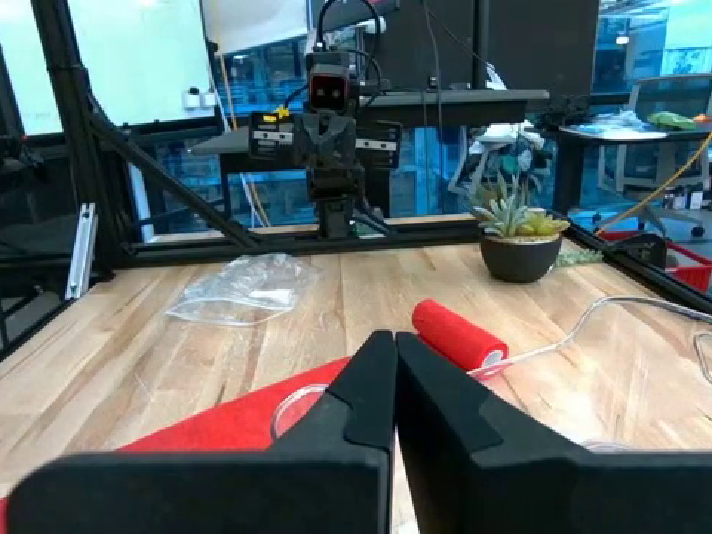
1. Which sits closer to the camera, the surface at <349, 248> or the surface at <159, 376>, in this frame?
The surface at <159, 376> is closer to the camera.
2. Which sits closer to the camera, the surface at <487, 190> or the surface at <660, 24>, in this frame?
The surface at <487, 190> is closer to the camera.
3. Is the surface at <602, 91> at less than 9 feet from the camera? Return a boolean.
false
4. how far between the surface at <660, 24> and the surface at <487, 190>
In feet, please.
Estimated: 12.4 feet.
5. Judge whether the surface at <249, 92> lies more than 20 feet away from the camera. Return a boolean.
false
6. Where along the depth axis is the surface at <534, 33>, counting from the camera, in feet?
Estimated at 10.2 feet.
